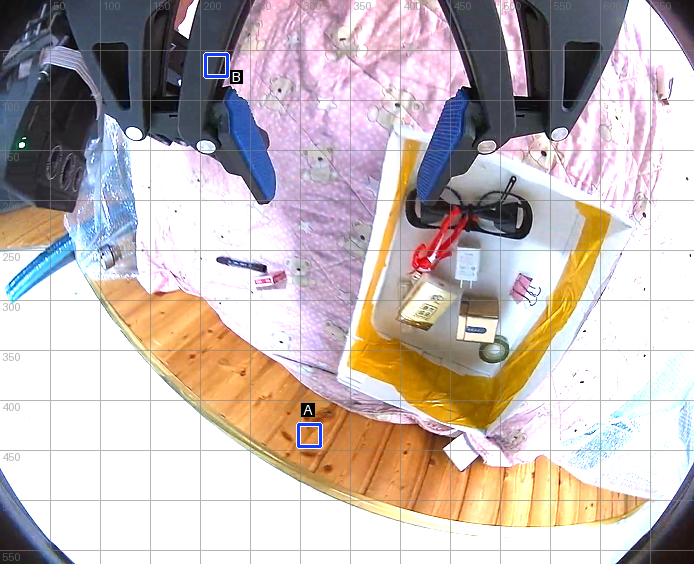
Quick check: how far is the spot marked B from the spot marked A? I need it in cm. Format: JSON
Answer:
{"result_cm": 49.3}
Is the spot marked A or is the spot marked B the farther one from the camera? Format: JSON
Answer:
{"result": "spot marked A"}
